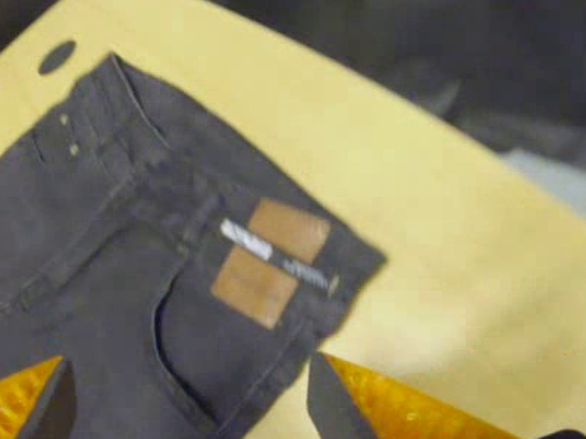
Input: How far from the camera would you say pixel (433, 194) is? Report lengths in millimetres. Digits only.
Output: 236
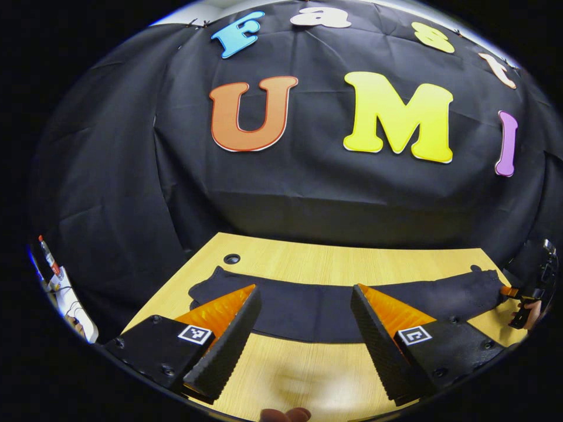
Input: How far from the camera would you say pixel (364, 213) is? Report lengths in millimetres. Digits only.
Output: 531
